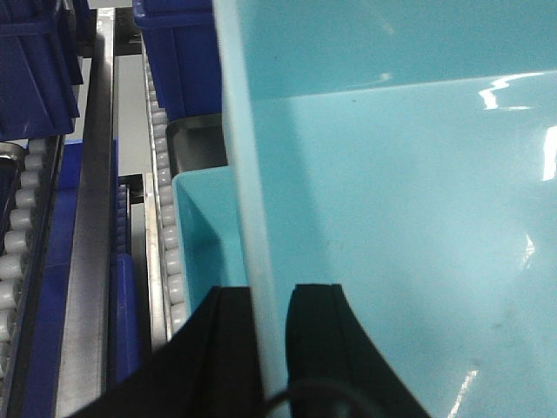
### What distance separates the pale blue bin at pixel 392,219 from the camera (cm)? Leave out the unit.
21.0

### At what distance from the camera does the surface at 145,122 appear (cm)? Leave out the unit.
71.6

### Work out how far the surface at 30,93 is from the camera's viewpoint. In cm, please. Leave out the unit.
56.7

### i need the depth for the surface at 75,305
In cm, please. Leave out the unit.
41.8

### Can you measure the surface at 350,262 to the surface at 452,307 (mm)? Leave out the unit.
50

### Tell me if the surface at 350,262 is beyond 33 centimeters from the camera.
No.

